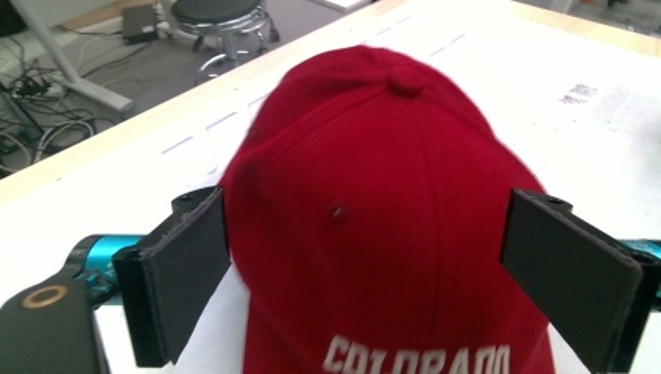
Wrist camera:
| point 562,248 distance from lens | 0.08 meters |
| the cap at 390,195 z-depth | 0.13 meters |
| the cap at 390,195 → point 139,63 length | 2.00 meters |
| depth offset point 633,153 relative to point 443,242 | 0.20 meters |
